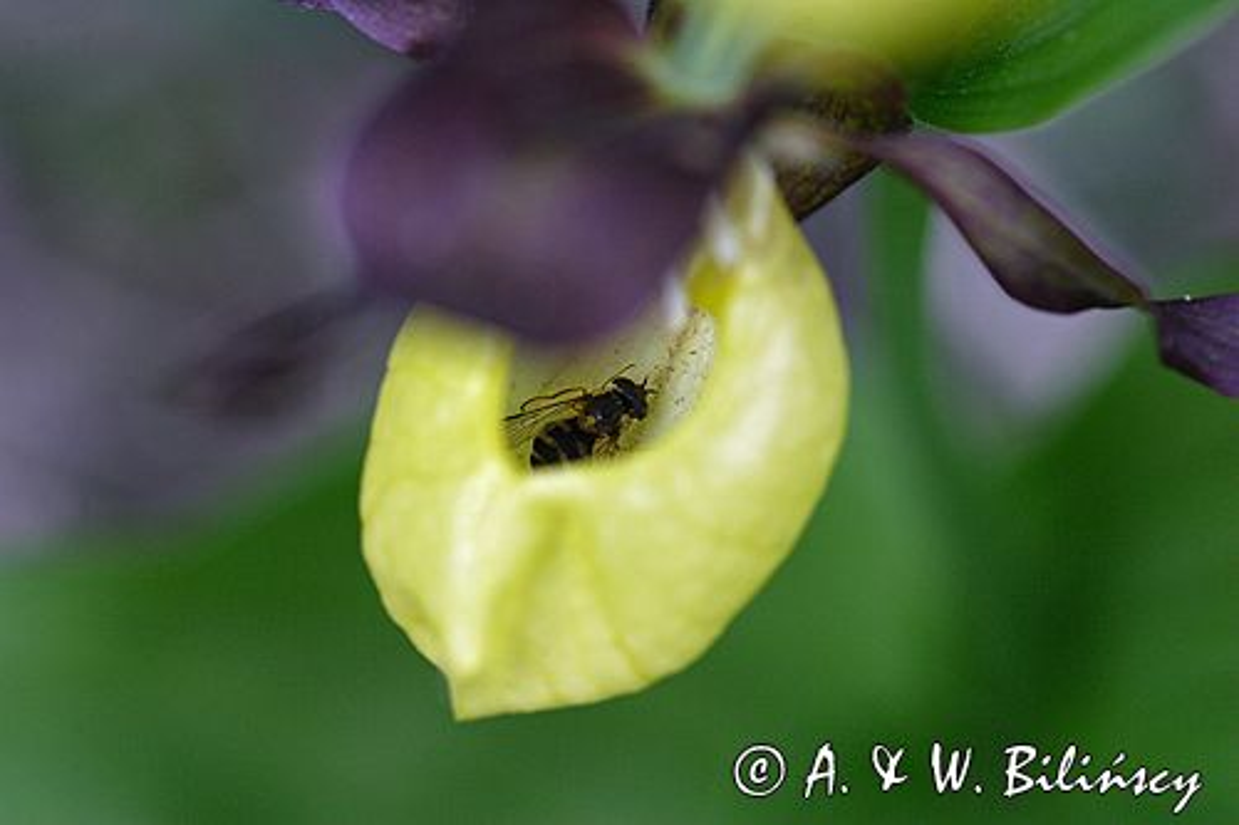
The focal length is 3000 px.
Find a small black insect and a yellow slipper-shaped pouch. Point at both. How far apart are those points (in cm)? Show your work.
Small black insect: at (578, 422), depth ≈ 17.3 cm
Yellow slipper-shaped pouch: at (625, 511), depth ≈ 16.0 cm
Gap across the image ≈ 0.5 cm
Depth gap = 17.3 - 16.0 = 1.3 cm
Total distance = sqrt(gap across the image^2 + depth gap^2) = sqrt(0.5^2 + 1.3^2) = 1.4 cm
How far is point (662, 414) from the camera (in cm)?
17.7
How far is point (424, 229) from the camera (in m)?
0.142
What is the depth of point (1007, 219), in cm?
16.4
